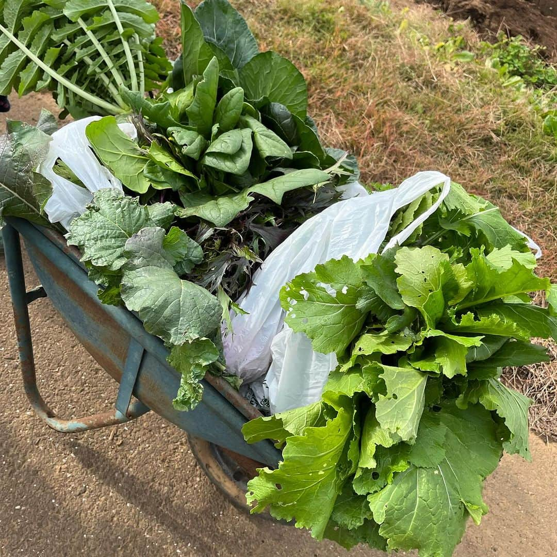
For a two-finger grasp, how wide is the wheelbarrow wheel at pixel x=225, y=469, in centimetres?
~8.2 cm
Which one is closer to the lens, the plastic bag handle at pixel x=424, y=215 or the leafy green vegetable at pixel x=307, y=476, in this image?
The leafy green vegetable
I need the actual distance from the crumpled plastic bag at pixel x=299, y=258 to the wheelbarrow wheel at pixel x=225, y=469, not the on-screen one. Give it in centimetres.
~59.1 cm
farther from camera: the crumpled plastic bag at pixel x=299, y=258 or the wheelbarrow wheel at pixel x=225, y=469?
The wheelbarrow wheel
